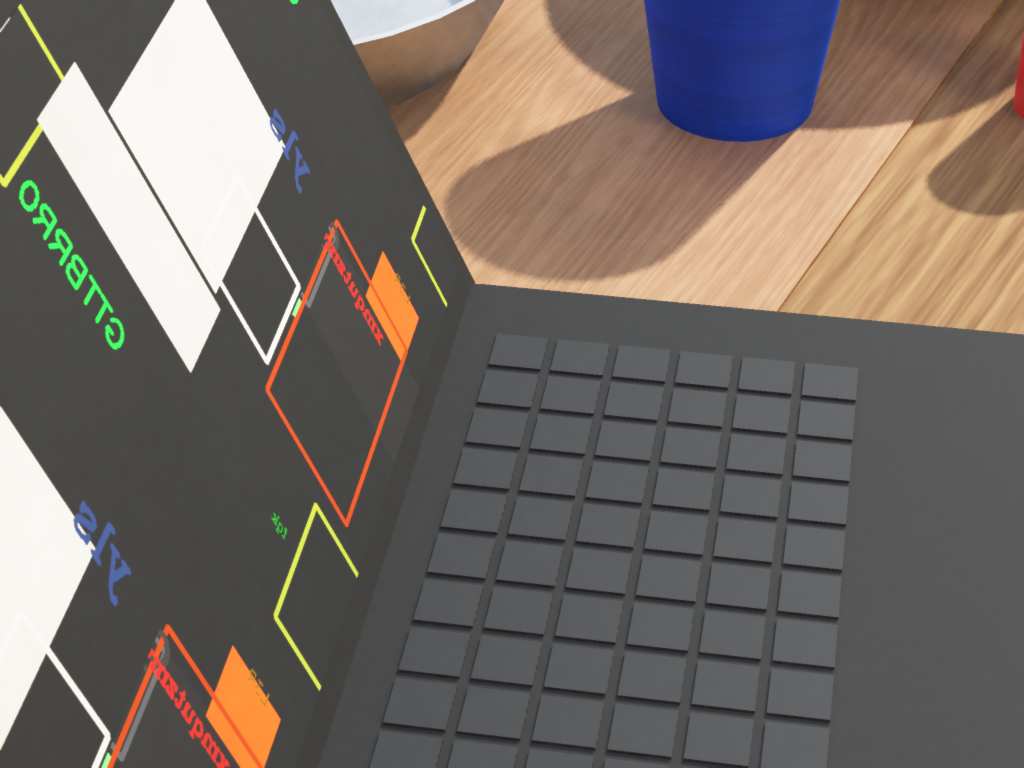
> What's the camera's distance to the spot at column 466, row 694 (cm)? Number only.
58.0
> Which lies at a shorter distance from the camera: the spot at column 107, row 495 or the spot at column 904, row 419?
spot at column 107, row 495
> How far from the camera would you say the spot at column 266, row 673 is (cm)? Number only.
54.8
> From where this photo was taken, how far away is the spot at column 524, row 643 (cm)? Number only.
59.5
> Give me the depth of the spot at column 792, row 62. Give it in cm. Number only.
79.7
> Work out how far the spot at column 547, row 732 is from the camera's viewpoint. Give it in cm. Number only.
56.9
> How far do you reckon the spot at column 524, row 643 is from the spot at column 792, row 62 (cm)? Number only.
28.8
